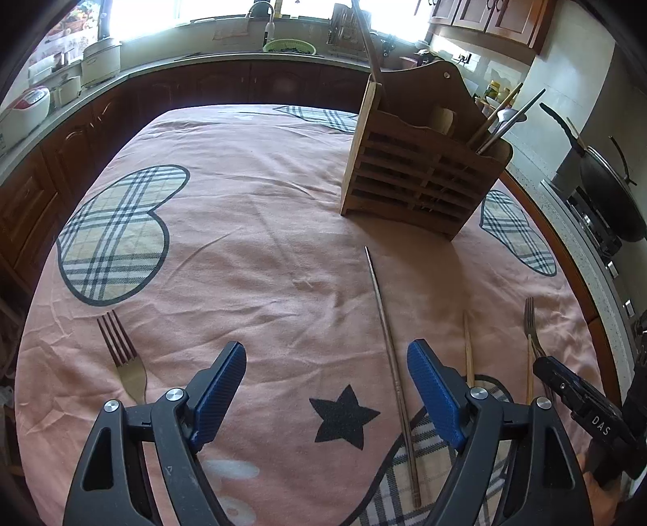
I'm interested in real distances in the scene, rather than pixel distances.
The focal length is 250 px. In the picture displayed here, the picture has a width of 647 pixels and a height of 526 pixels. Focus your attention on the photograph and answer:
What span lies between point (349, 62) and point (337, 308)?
1.520 meters

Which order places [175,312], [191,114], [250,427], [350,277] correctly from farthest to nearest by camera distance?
[191,114]
[350,277]
[175,312]
[250,427]

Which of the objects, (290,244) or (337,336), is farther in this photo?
(290,244)

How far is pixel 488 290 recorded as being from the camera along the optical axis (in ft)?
0.875

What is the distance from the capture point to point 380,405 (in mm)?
172

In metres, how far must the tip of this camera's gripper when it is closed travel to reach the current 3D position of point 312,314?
0.076

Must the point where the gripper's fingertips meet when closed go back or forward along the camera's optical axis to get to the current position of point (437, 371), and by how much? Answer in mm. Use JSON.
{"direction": "back", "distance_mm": 44}

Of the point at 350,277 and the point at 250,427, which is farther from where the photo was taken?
the point at 350,277

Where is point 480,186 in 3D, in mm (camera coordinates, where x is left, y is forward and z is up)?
(-174, 232, 102)

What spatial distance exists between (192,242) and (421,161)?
243 mm

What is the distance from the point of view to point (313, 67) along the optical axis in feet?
3.364

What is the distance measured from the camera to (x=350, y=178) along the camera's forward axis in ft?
0.818

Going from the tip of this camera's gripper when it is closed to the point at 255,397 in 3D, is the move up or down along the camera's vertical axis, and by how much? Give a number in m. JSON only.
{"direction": "down", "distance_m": 0.050}

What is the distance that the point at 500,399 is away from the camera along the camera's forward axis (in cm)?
18.6

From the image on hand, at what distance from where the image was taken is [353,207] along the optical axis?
0.281 meters

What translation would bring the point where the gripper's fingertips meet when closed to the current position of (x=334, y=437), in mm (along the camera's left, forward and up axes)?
(-6, 22, -81)

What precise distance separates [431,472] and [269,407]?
14.3 centimetres

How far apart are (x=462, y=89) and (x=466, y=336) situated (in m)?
0.279

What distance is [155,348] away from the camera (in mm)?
157

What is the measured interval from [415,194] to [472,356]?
0.184 metres

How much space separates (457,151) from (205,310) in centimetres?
27.7

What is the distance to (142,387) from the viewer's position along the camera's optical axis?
0.137 metres

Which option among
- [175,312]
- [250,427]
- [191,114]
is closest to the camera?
[250,427]

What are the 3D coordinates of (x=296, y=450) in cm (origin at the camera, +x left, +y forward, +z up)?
(2.1, 14.2, -12.0)

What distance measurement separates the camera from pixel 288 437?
146 mm

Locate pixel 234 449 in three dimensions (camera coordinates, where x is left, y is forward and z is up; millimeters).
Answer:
(63, 132, -118)
